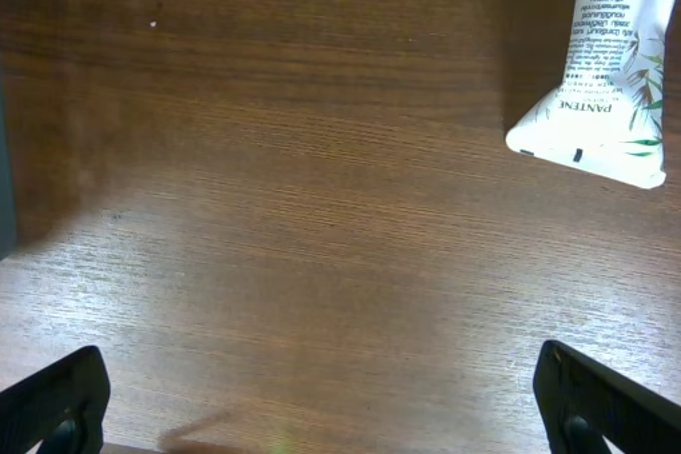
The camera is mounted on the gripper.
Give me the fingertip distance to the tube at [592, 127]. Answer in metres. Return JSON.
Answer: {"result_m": 0.184}
